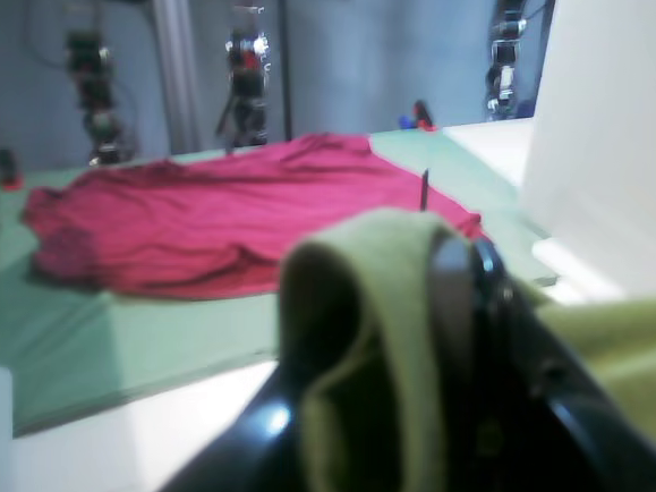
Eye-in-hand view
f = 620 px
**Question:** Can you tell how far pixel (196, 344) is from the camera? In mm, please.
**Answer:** ~789 millimeters

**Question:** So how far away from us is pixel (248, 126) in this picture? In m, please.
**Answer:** ~1.307 meters

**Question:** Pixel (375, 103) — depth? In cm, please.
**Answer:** ~220.3 centimeters

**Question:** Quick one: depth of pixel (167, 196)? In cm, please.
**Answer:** ~107.1 centimeters

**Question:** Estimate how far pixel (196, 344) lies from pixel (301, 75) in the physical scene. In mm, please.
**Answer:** ~1481 millimeters

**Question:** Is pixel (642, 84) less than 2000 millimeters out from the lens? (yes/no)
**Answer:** Yes

